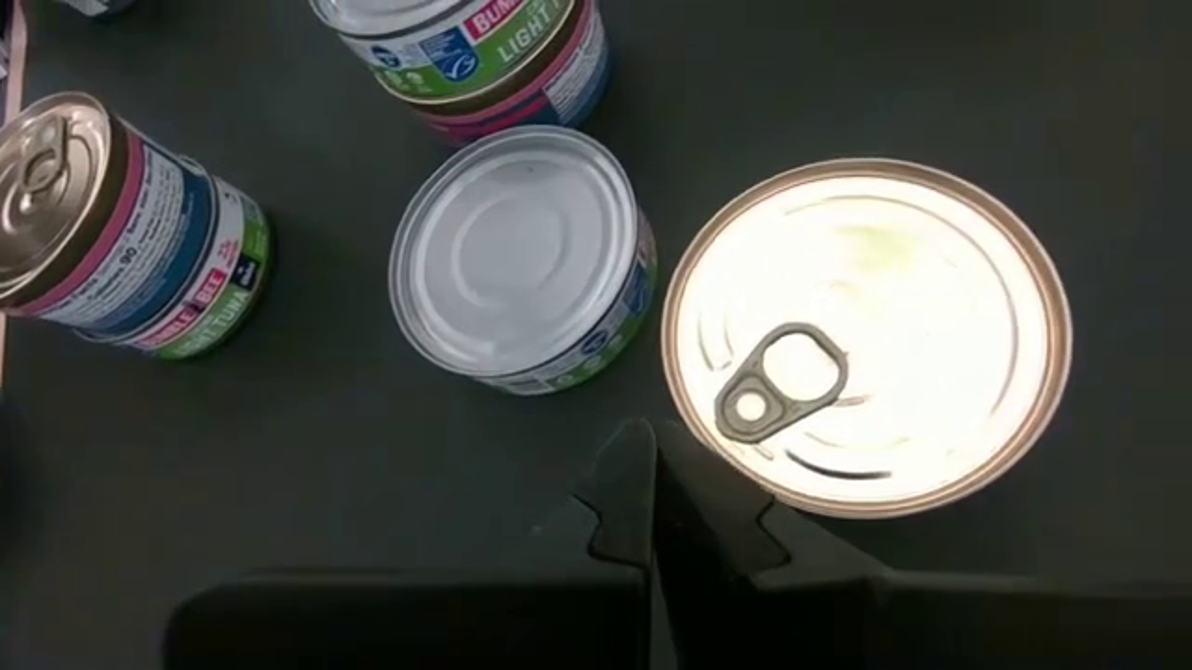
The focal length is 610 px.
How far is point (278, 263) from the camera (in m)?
0.269
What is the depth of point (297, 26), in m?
0.319
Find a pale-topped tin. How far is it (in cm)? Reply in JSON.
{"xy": [522, 252], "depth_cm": 18.5}
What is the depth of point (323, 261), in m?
0.260
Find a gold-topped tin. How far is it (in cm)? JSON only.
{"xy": [866, 335], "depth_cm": 13.7}
